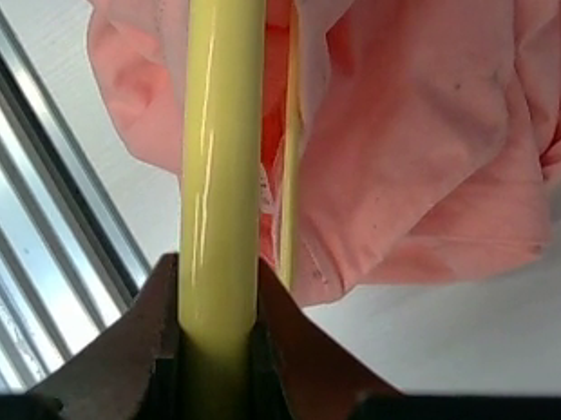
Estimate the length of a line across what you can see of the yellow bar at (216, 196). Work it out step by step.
Physical size: about 1.0 cm
Endpoints: (183, 196), (257, 198)
Apparent size = sqrt((257 - 183)^2 + (198 - 196)^2) = 74 px
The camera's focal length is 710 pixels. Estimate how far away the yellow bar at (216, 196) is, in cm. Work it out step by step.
Depth = focal length * physical size / apparent size = 710 * 1.0 / 74 = 9.6 cm
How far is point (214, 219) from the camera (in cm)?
9.8
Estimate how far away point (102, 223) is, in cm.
40.3
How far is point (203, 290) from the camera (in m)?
0.10
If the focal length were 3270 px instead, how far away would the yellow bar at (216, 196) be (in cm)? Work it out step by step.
Depth = focal length * physical size / apparent size = 3270 * 1.0 / 74 = 44.2 cm
